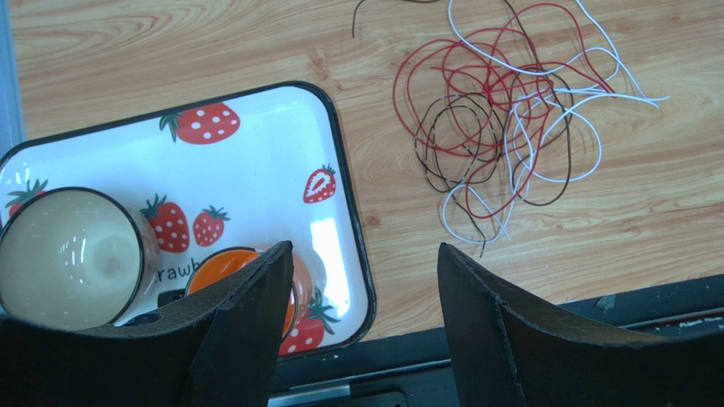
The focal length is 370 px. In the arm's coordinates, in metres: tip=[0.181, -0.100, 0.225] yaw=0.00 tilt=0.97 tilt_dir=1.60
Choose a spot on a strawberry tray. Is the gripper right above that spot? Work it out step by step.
Strawberry tray: at (255, 135)
Where the gripper would land: (375, 245)
Error right in the picture: about -0.124 m
Error up in the picture: about 0.110 m
Picture right, in the arm's axes = (cos(yaw), sin(yaw)) = (cos(0.00), sin(0.00)) = (1.000, 0.000)
Picture up, in the arm's axes = (-sin(yaw), cos(yaw)) = (0.000, 1.000)
Move = error right * picture right + error up * picture up = -0.124 * (1.000, 0.000) + 0.110 * (0.000, 1.000) = (-0.124, 0.110) m
New position = tip + move = (0.181, -0.100) + (-0.124, 0.110) = (0.057, 0.010) m
Distance to move = sqrt((-0.124)^2 + 0.110^2) = 0.166 m
Lined up (within 0.02 m)? 0.166 >= 0.02, so no
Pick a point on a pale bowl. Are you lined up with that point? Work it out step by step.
Pale bowl: at (72, 255)
Where the gripper would land: (375, 245)
Error right in the picture: about -0.290 m
Error up in the picture: about -0.012 m
Picture right, in the arm's axes = (cos(yaw), sin(yaw)) = (cos(0.00), sin(0.00)) = (1.000, 0.000)
Picture up, in the arm's axes = (-sin(yaw), cos(yaw)) = (0.000, 1.000)
Move = error right * picture right + error up * picture up = -0.290 * (1.000, 0.000) + (-0.012) * (0.000, 1.000) = (-0.290, -0.012) m
New position = tip + move = (0.181, -0.100) + (-0.290, -0.012) = (-0.109, -0.112) m
Distance to move = sqrt((-0.290)^2 + (-0.012)^2) = 0.290 m
Lined up (within 0.02 m)? 0.290 >= 0.02, so no
